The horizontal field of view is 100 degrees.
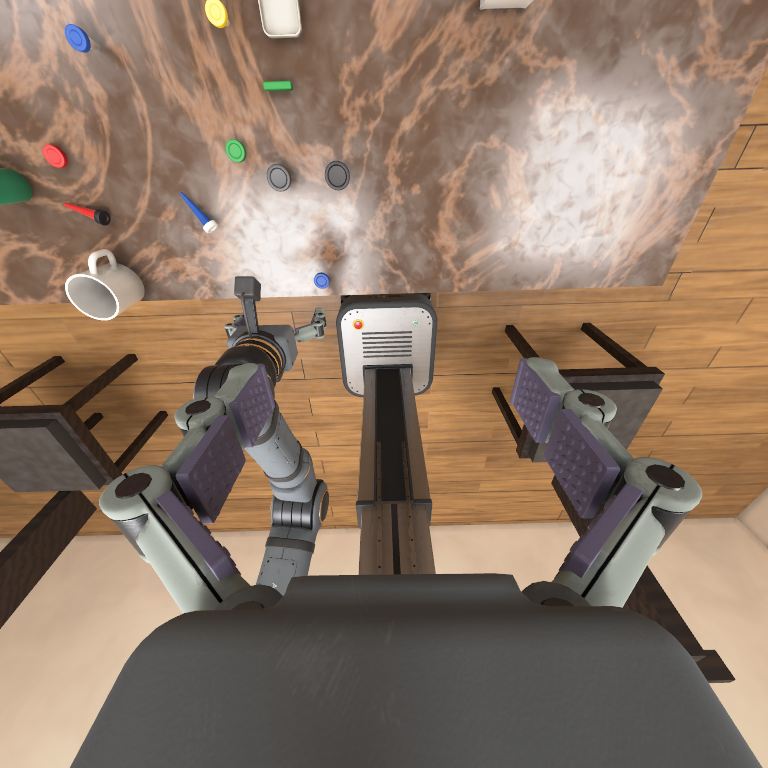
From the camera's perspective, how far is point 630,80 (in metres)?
0.508

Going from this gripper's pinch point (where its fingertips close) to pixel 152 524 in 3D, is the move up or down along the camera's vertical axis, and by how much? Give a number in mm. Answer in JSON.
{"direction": "down", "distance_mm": 35}

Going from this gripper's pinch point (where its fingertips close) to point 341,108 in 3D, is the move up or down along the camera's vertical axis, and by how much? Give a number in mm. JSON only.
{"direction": "up", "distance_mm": 450}

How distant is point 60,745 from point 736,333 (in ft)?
13.361

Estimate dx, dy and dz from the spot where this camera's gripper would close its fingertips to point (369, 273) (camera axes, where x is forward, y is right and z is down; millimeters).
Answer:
(536, -34, -233)

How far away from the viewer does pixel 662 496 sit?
75 millimetres

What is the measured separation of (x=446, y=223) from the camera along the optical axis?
623 millimetres

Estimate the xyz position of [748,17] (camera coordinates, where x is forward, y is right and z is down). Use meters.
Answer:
(0.471, 0.538, -0.541)

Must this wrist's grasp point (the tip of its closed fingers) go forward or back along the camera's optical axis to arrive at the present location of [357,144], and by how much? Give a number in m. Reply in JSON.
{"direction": "forward", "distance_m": 0.410}

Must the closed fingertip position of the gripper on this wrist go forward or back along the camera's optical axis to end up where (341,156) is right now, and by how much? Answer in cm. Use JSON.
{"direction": "forward", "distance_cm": 41.9}

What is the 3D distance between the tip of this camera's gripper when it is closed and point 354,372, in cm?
129.6

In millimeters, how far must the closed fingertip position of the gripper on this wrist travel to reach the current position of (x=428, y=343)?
1236

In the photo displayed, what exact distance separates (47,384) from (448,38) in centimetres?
236.2

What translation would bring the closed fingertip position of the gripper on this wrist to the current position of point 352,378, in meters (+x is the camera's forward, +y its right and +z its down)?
(1.306, -0.146, -0.024)

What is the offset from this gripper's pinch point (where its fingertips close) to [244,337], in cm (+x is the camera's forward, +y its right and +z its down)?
(26.0, -17.8, -5.7)

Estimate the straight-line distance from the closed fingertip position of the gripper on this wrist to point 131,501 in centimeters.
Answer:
9.5

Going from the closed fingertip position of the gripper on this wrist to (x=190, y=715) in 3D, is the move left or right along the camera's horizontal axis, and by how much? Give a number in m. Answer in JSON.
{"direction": "left", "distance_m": 0.025}

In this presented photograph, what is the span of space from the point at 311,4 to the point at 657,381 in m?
1.452

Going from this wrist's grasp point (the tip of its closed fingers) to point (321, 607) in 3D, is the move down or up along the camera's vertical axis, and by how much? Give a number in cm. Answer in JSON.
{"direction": "down", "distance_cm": 3.5}

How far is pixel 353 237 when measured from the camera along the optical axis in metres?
0.635
